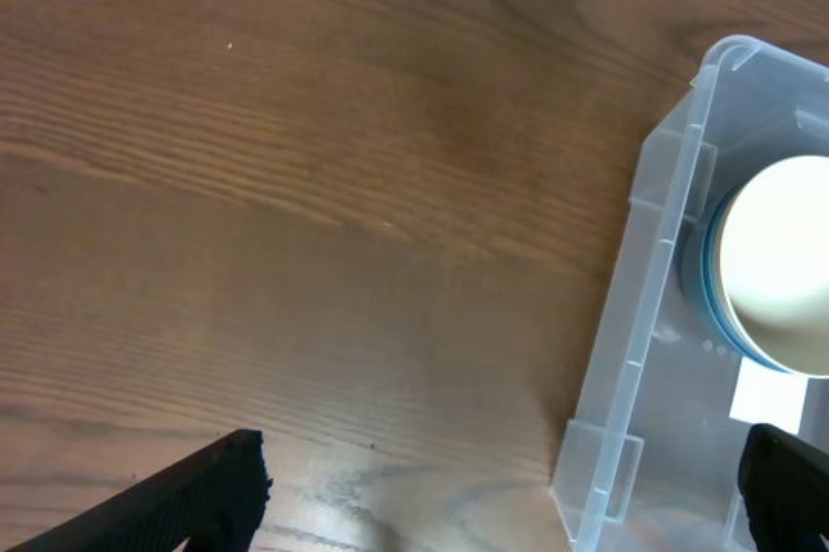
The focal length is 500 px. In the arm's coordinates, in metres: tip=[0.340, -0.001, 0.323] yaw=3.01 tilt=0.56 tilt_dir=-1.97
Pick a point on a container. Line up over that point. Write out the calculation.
Container: pixel (645, 491)
Spot straight below the gripper: (424, 347)
Gap right in the picture ≈ 0.200 m
Gap up in the picture ≈ -0.130 m
Picture right, in the arm's axes = (cos(yaw), sin(yaw)) = (cos(3.01), sin(3.01)) = (-0.991, 0.131)
Picture up, in the arm's axes = (-sin(yaw), cos(yaw)) = (-0.131, -0.991)
Move = gap right × picture right + gap up × picture up = 0.200 × (-0.991, 0.131) + (-0.130) × (-0.131, -0.991) = (-0.181, 0.155) m
Goal = tip + move = (0.340, -0.001) + (-0.181, 0.155) = (0.159, 0.154) m
Length of the move = √((-0.181)² + 0.155²) = 0.238 m
Lined up already (within 0.02 m)? 0.238 ≥ 0.02, so no
